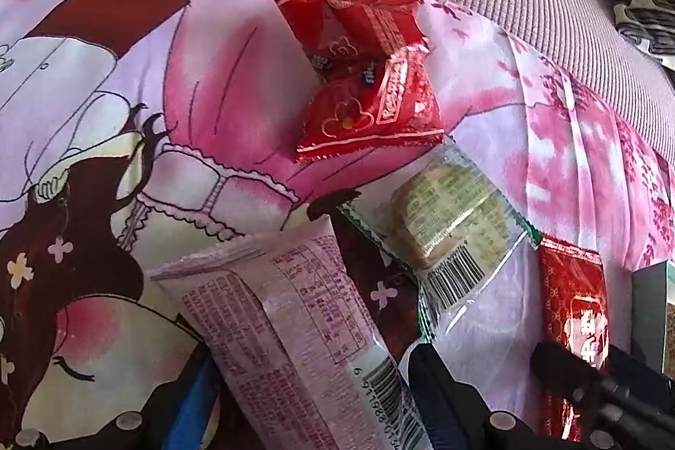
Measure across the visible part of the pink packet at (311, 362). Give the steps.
Actual span: about 4.9 cm
Opposite edges: (238, 403), (375, 328)
Apparent span = sqrt((375 - 238)^2 + (403 - 328)^2) = 156 px
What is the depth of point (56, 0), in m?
0.13
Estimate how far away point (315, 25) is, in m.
0.12
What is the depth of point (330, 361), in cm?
10.3
